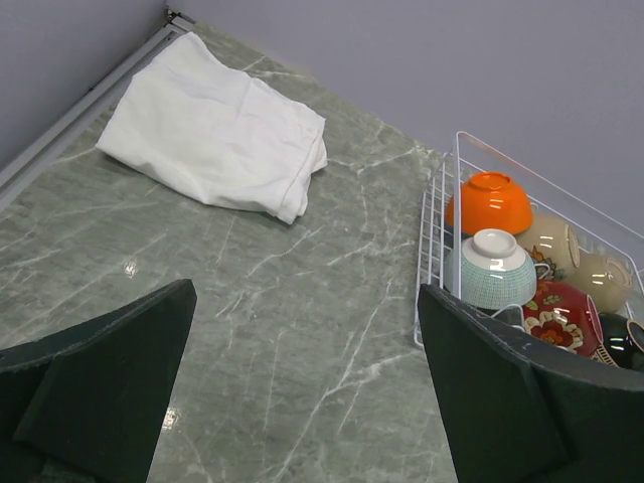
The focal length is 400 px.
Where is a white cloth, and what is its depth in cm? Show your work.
Location: (216, 136)
Endpoints: (130, 83), (309, 180)
Size in pixels = √((309 − 130)² + (180 − 83)²) = 204 px
Actual size ≈ 22.6 cm
Depth = focal length × actual size ÷ size in pixels = 400 × 22.6 ÷ 204 = 44.3 cm
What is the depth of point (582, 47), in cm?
54.6
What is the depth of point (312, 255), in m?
0.47
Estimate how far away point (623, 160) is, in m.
0.66
